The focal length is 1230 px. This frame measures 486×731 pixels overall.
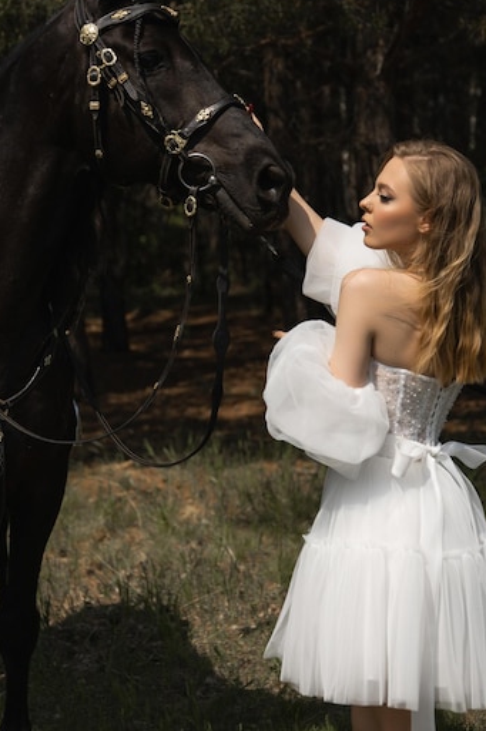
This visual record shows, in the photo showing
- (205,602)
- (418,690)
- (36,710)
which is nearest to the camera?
(418,690)

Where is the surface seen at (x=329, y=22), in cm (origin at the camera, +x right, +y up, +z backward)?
(60, 236, -840)

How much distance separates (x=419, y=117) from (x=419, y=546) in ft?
33.8

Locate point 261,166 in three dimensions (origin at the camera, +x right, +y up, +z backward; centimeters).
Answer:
(5, 56, -342)

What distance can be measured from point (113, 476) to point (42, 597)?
316 cm

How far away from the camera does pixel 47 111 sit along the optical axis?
366cm

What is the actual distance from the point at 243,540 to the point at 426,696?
11.7 feet

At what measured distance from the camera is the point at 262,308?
23166 mm

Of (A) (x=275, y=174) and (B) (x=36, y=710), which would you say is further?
(B) (x=36, y=710)

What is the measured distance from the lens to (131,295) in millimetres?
25451

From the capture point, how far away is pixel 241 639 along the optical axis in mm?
5585

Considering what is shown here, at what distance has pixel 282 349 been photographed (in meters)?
3.29

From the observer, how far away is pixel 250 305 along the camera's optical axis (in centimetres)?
2404

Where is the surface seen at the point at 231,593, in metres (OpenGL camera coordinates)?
(-0.06, -1.10, -6.00)

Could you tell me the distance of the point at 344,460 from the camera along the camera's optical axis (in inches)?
125

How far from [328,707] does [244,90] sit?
790cm

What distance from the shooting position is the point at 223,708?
192 inches

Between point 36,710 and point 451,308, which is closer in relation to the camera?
point 451,308

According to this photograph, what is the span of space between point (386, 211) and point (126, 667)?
287 centimetres

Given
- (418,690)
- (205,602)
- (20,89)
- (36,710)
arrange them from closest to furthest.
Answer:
(418,690) → (20,89) → (36,710) → (205,602)

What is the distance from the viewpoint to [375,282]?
3.19 metres

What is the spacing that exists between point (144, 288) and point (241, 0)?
61.5 feet

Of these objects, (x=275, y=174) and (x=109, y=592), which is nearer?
(x=275, y=174)
